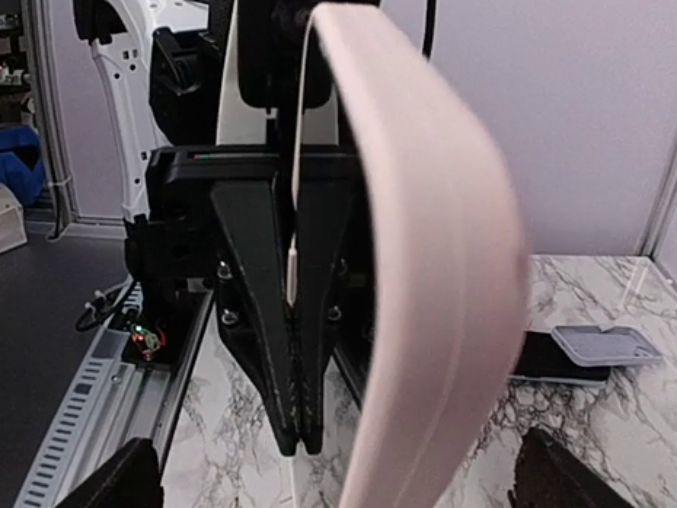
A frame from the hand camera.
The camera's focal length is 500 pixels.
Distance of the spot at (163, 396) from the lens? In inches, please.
I'd estimate 19.4 inches.

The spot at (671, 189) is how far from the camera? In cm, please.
The camera is 73.3 centimetres from the spot at (671, 189).

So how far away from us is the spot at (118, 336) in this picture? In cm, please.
56.0 centimetres or so.

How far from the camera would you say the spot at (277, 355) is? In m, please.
Somewhere near 0.126 metres.

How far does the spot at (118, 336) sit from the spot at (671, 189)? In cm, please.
Around 88.1 centimetres.

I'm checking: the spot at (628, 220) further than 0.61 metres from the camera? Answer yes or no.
Yes

